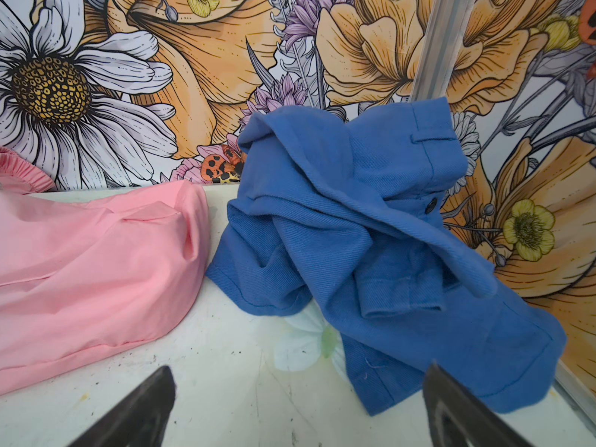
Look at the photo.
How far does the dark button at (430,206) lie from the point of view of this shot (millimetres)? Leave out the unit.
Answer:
302
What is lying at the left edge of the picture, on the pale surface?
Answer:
It is a piece of pink fabric, possibly a garment.
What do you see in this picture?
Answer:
A crumpled blue garment and a piece of pink fabric lie on a pale surface in front of a backdrop printed with large flowers.
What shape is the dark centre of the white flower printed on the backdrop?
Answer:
Round
